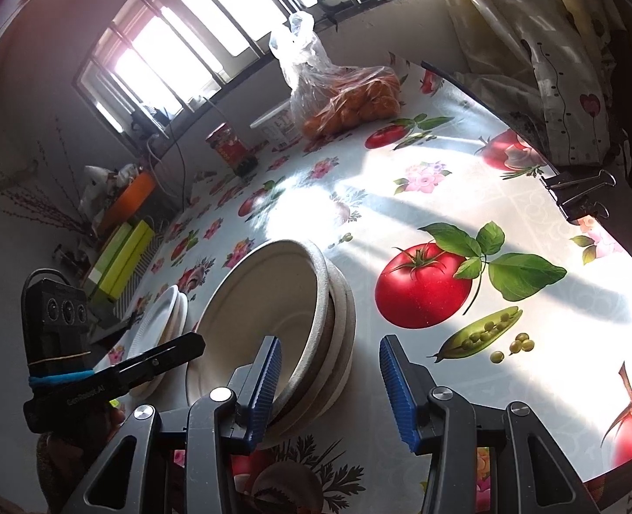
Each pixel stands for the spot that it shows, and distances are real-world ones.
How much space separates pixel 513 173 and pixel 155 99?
0.986 metres

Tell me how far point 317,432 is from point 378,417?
41mm

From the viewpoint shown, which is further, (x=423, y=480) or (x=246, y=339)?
(x=246, y=339)

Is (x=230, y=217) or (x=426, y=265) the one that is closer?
(x=426, y=265)

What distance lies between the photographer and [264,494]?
0.116 m

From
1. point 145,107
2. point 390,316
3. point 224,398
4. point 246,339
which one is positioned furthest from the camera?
point 145,107

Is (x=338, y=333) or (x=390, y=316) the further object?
(x=390, y=316)

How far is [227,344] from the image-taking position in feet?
0.633

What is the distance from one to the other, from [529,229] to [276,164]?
0.477 meters

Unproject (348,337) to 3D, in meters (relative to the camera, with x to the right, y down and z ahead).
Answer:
(0.016, 0.039, 0.126)

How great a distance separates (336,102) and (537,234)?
38.0cm

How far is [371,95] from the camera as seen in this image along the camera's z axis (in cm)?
37.1

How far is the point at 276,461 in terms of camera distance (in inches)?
5.42

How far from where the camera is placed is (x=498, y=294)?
5.21 inches

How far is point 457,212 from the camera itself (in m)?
0.189

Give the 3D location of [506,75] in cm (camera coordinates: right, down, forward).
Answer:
(42.7, -42.9, 39.4)

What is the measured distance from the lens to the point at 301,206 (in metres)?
0.340

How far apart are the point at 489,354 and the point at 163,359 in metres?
0.203

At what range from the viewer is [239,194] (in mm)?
534

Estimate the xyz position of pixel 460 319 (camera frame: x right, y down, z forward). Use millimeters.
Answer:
(84, 36, 138)

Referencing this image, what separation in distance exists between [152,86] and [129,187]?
1.166 feet

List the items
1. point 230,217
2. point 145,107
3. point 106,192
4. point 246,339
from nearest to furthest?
point 246,339, point 230,217, point 145,107, point 106,192

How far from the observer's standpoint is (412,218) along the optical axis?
0.214 metres
